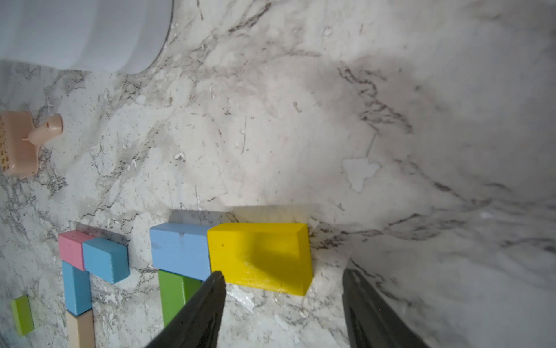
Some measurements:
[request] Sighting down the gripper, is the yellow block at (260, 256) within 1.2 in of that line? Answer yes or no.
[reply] yes
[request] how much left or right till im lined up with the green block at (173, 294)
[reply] My estimate is 3.0 in left.
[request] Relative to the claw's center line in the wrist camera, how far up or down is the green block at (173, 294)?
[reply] 1.9 in down.
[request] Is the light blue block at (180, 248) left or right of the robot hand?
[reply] Left, no doubt.
